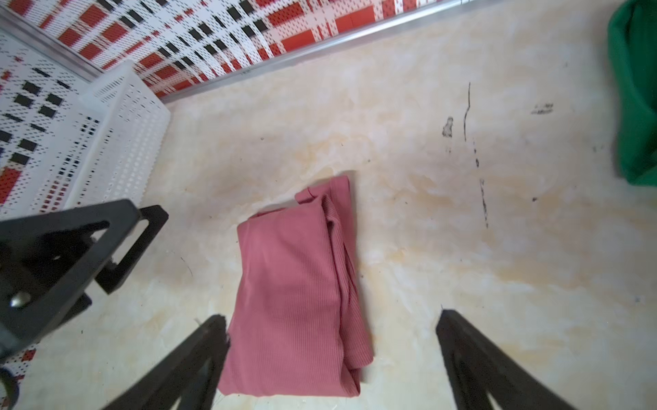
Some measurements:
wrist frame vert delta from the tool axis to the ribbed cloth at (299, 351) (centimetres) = down by 10.1
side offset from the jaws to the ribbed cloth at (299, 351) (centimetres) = left by 2.5
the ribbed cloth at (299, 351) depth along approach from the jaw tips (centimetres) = 5.5
